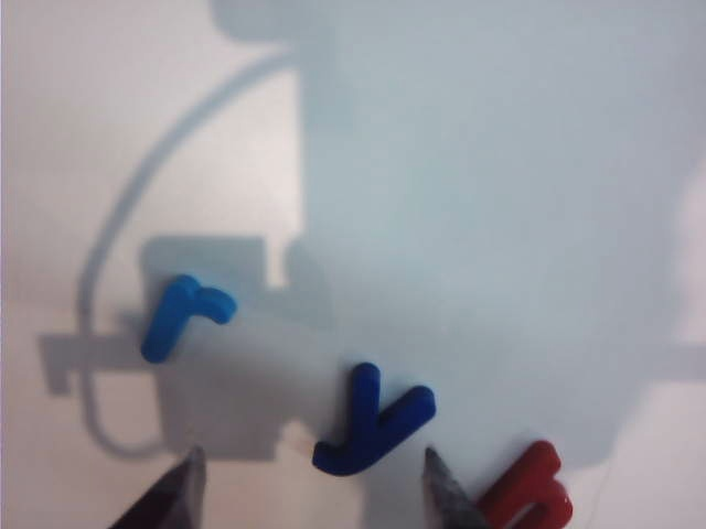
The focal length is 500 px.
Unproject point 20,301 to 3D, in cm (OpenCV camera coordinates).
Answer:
(-8.3, 0.9, 12.3)

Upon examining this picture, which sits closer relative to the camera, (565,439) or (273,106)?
(273,106)

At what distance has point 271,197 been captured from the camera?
0.375 feet

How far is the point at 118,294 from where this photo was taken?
123 millimetres

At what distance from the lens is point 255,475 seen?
14.0 centimetres

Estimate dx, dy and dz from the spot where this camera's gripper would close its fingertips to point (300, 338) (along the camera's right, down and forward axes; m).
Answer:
(-0.006, -0.018, 0.030)

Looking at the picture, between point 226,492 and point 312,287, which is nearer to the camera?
point 312,287

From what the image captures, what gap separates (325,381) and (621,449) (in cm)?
8.2

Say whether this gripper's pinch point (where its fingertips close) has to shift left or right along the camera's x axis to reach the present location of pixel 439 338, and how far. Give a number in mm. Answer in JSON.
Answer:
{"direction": "right", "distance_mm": 29}

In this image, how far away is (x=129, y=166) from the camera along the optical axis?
0.368 ft

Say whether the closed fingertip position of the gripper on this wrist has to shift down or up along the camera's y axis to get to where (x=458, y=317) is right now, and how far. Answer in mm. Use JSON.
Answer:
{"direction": "up", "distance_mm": 24}

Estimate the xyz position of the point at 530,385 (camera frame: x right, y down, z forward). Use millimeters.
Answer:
(44, 32, 130)

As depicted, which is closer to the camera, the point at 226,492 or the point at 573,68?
the point at 573,68

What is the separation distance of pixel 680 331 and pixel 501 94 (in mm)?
74

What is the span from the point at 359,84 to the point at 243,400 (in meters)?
0.084

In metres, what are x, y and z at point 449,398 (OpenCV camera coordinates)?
(0.024, 0.036, 0.132)

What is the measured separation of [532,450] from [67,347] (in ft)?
0.407

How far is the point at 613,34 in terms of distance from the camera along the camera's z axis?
10.3 cm

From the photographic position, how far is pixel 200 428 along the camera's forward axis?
0.135 metres

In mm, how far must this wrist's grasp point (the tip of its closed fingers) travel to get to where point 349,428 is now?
40

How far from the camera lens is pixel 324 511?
145mm

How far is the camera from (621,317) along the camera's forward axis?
123mm

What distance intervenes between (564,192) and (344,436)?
8.4 centimetres

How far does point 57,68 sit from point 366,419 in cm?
10.7

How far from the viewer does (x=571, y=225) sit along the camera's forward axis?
4.56 inches
